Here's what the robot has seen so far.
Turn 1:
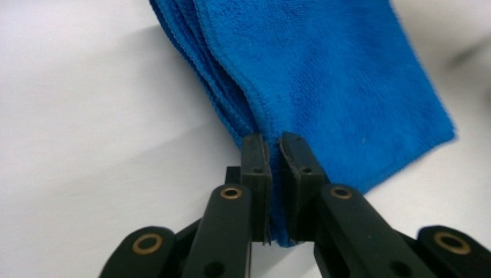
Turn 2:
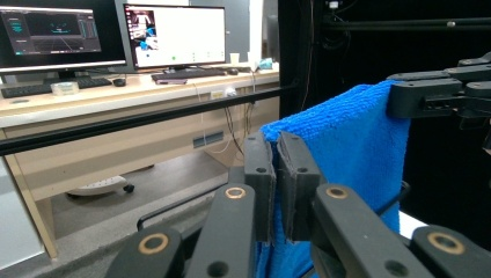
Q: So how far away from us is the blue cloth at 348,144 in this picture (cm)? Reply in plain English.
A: Around 15.7 cm.
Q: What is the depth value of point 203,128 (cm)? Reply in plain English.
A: About 151.6 cm.
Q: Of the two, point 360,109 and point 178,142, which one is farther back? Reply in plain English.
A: Point 178,142, it's more distant.
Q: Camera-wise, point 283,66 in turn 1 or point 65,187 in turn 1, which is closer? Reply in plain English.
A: I'd say point 65,187 in turn 1.
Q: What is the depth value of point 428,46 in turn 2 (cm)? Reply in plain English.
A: That's 102.4 cm.
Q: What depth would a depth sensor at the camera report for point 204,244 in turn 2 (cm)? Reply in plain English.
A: It's roughly 5.2 cm from the lens.
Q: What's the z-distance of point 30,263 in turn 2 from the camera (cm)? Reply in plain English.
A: Roughly 113.4 cm.
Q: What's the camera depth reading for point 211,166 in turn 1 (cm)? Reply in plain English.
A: Point 211,166 in turn 1 sits about 13.0 cm away.
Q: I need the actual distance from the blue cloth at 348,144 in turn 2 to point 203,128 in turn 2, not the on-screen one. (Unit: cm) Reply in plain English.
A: My estimate is 139.8 cm.
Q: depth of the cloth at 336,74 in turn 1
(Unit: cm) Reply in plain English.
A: Around 15.4 cm.
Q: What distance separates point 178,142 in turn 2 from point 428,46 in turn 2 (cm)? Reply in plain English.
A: Roughly 127.3 cm in a straight line.
